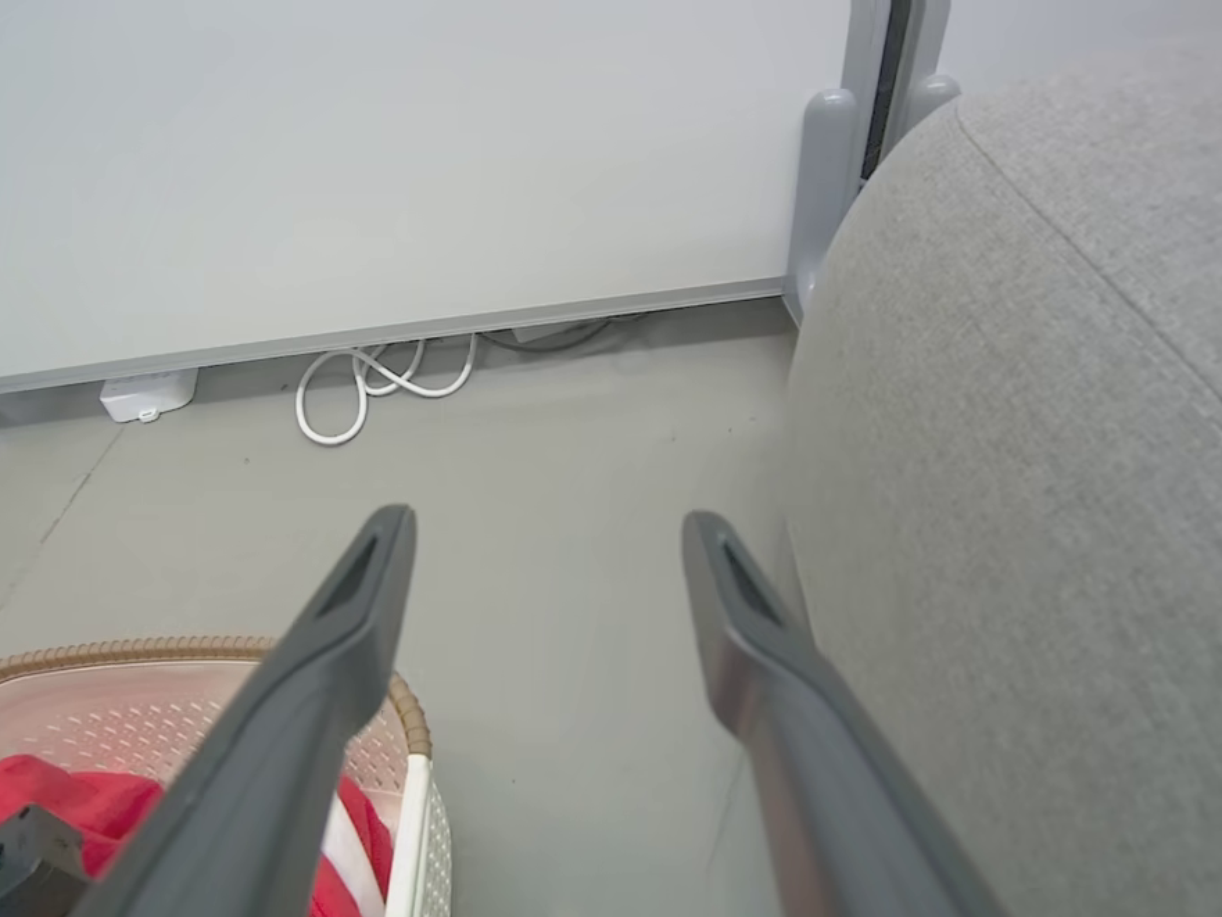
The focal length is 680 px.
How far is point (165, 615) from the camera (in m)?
0.566
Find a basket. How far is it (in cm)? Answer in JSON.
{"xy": [106, 705], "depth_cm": 37.5}
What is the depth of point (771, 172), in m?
0.568
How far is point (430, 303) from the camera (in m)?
0.655
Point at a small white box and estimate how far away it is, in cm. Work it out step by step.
Pixel: (136, 397)
Edges: (104, 404), (193, 392)
Span in the image = sqrt((193 - 104)**2 + (404 - 392)**2) = 90 px
True span ~ 9.6 cm
Distance from the camera = focal length * true span / span in the image = 680 * 9.6 / 90 = 72.5 cm
